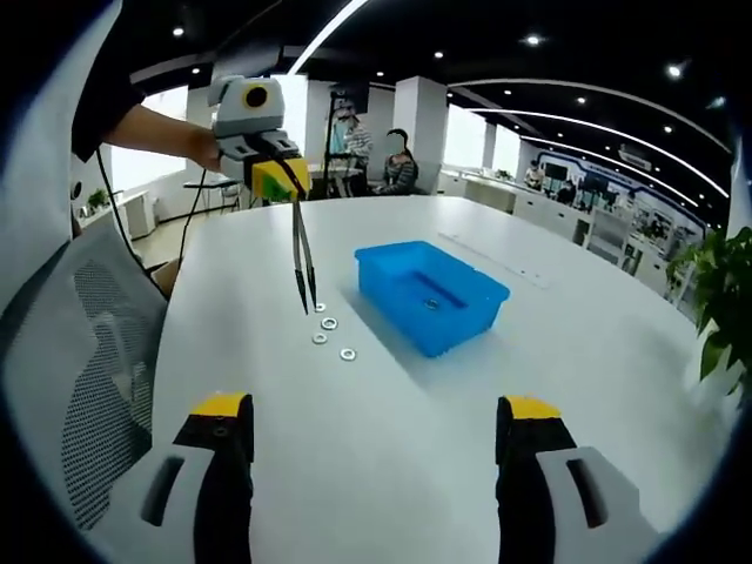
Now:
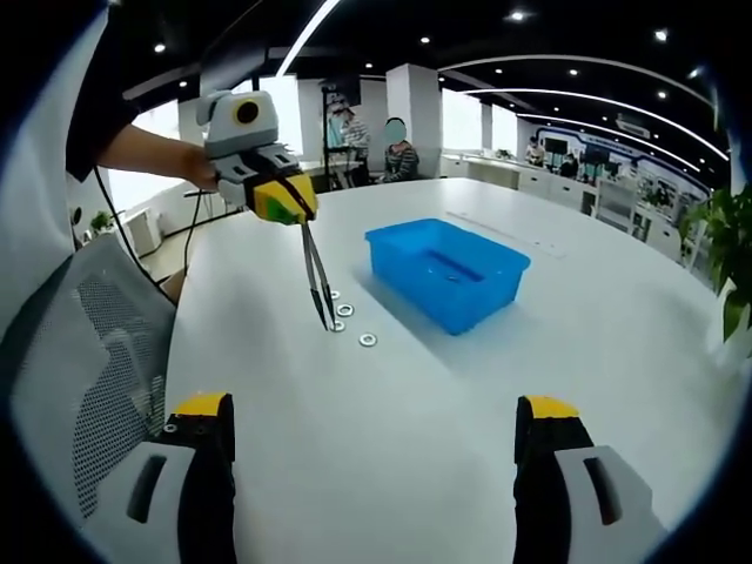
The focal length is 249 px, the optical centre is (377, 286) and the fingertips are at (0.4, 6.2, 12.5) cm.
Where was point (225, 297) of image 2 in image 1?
[215, 296]
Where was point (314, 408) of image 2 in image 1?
[292, 414]
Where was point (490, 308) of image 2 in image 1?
[467, 334]
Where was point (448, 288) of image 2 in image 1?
[428, 312]
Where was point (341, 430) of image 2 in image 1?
[316, 437]
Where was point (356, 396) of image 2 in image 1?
[332, 407]
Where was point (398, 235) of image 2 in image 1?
[387, 256]
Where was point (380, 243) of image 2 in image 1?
[368, 263]
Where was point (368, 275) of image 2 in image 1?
[354, 292]
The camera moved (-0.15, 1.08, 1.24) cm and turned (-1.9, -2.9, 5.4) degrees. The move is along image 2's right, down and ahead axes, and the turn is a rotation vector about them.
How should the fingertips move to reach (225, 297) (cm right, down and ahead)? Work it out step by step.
Same point in image 1: (215, 296)
Lens distortion: too large to triangulate
Depth by eye ≈ 28.9 cm
Right of the camera ≈ -20.4 cm
Down from the camera ≈ 1.5 cm
Offset = (right, down, depth) - fingertips = (-20.4, 1.5, 28.9) - (0.4, 6.2, 12.5) = (-20.8, -4.7, 16.4) cm
Would the fingertips close on that exact spot? no
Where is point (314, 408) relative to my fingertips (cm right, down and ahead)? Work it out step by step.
Same point in image 1: (292, 414)
Lens distortion: too large to triangulate
Depth by eye ≈ 16.1 cm
Right of the camera ≈ -4.6 cm
Down from the camera ≈ 8.8 cm
Offset = (right, down, depth) - fingertips = (-4.6, 8.8, 16.1) - (0.4, 6.2, 12.5) = (-5.0, 2.6, 3.6) cm
Would the fingertips close on that exact spot? no
